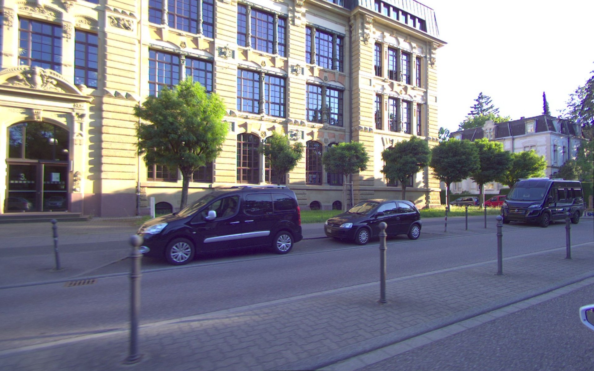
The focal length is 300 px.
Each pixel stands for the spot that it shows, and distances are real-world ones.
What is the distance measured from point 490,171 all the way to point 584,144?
3092cm

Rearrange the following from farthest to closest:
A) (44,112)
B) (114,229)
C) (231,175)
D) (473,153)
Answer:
1. (473,153)
2. (231,175)
3. (44,112)
4. (114,229)

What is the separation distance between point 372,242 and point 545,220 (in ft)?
44.6

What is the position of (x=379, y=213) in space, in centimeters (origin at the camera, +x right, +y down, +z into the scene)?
(278, 85, 1057)

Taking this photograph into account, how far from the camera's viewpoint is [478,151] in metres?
25.8

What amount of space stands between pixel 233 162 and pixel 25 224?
1143 centimetres

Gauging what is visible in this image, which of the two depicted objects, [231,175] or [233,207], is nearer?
[233,207]

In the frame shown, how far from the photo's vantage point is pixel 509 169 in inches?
1102

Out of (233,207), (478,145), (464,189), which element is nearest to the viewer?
(233,207)

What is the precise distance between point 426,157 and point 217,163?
1419cm

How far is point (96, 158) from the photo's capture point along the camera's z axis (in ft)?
55.2

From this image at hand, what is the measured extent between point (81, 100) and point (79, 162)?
3.25 meters

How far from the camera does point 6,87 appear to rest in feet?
48.5

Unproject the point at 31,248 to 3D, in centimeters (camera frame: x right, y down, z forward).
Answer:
(-696, 153, 791)

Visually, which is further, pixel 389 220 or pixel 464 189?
pixel 464 189

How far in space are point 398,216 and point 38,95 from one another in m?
18.3

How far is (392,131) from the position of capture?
28.0 metres

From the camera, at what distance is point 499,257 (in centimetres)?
701

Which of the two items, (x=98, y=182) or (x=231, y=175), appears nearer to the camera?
(x=98, y=182)

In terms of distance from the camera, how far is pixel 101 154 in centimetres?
1681

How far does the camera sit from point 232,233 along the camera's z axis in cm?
772

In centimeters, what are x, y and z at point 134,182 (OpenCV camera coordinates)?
(-976, -29, 1807)

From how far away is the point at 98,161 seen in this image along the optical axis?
16.9 metres
